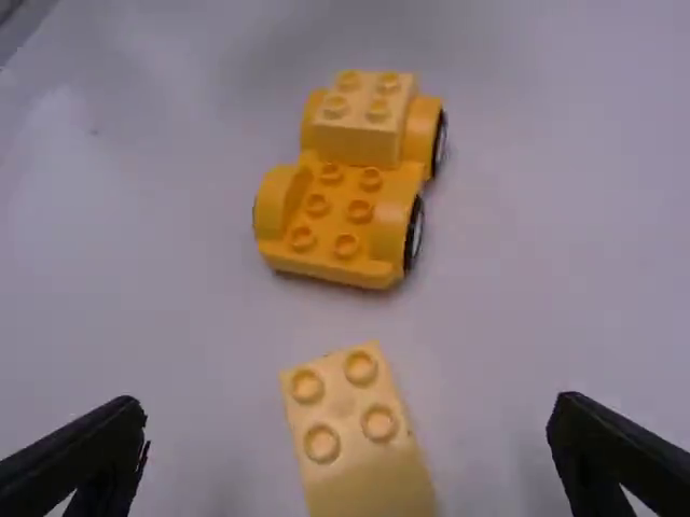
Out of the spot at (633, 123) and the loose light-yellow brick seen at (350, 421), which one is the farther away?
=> the spot at (633, 123)
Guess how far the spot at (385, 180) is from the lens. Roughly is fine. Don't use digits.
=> six inches
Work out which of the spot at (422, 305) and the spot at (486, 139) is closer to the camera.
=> the spot at (422, 305)
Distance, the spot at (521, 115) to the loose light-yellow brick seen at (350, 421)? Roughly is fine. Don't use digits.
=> seven inches
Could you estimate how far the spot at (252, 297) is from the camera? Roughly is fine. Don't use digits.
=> six inches
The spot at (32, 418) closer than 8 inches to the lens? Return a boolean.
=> true
